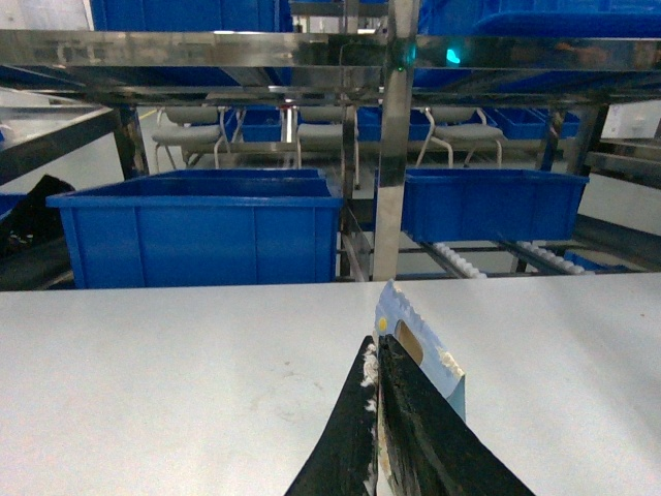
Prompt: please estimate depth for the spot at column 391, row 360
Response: The spot at column 391, row 360 lies at roughly 87 mm from the camera.

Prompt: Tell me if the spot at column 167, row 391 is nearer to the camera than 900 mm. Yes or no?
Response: Yes

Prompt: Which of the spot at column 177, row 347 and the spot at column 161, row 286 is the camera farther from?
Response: Between the spot at column 177, row 347 and the spot at column 161, row 286, the one lying at greater depth is the spot at column 161, row 286.

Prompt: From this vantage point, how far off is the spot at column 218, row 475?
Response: The spot at column 218, row 475 lies at roughly 367 mm from the camera.

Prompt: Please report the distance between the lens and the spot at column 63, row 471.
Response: The image puts the spot at column 63, row 471 at a depth of 369 mm.

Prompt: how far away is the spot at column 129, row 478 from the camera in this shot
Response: In camera coordinates, the spot at column 129, row 478 has a depth of 363 mm.

